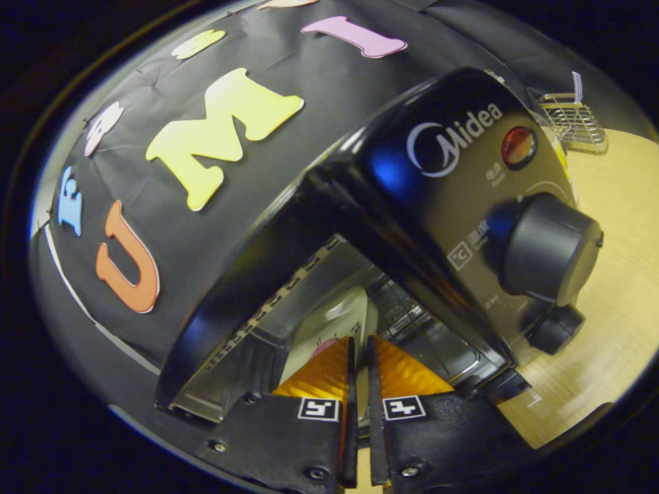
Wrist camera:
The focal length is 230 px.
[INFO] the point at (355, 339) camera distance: 14.2 centimetres
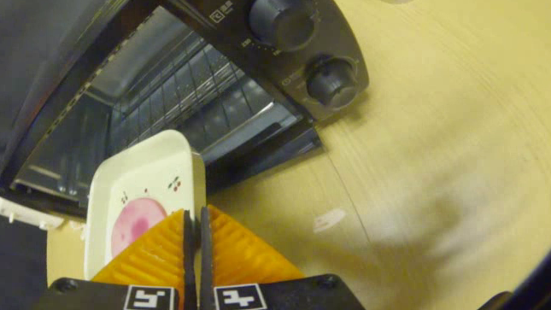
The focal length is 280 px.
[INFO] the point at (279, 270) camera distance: 10.1 centimetres
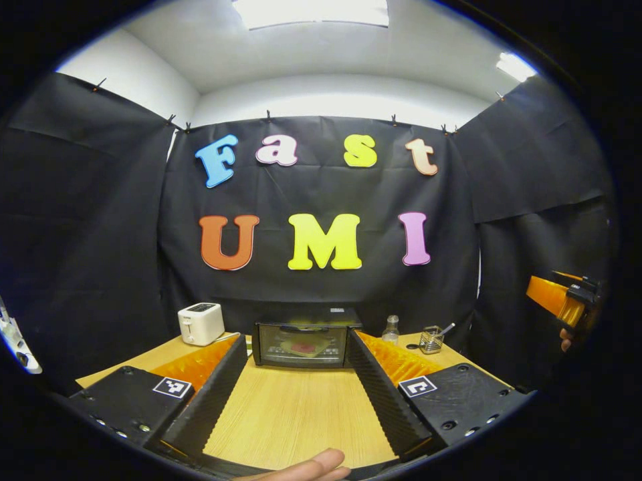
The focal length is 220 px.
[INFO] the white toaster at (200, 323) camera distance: 62.6 centimetres
